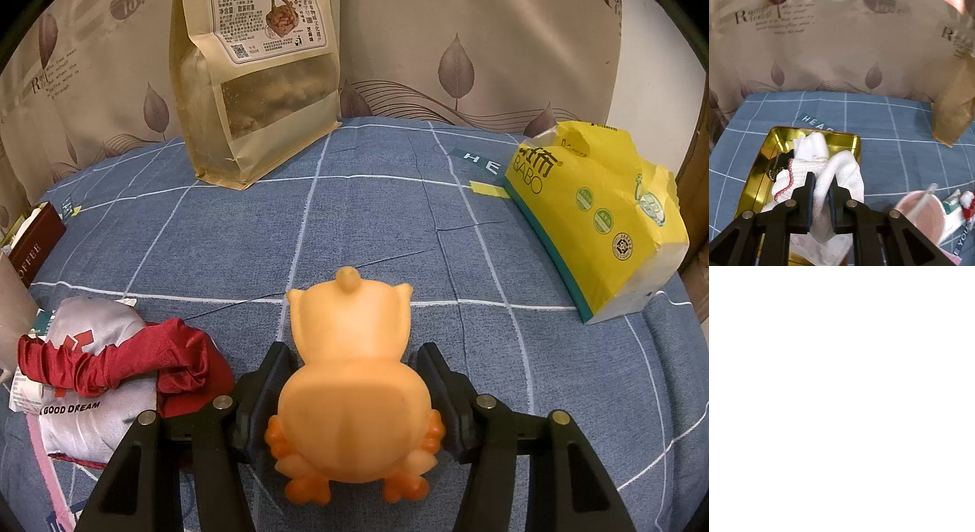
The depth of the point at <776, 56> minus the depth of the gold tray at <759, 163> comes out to 9.4 centimetres.
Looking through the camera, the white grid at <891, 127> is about 33.5 centimetres away.
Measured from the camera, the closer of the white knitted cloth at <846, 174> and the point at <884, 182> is the white knitted cloth at <846, 174>.
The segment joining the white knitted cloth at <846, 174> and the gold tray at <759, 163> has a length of 17.7 centimetres.
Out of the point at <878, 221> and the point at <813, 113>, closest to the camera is the point at <878, 221>.
